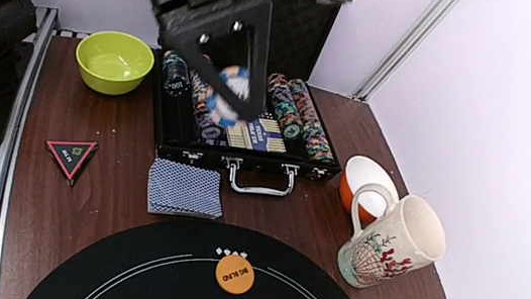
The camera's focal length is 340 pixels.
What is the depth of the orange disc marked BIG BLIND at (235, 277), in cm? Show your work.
Actual span ≈ 4.8 cm
Endpoints: (235, 255), (235, 294)
Apparent span = 294 − 255 = 39 px
Distance = focal length × actual span / apparent span = 340 × 4.8 / 39 = 41.8 cm
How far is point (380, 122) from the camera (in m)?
0.767
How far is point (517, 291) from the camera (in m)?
0.425
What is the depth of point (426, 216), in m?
0.411
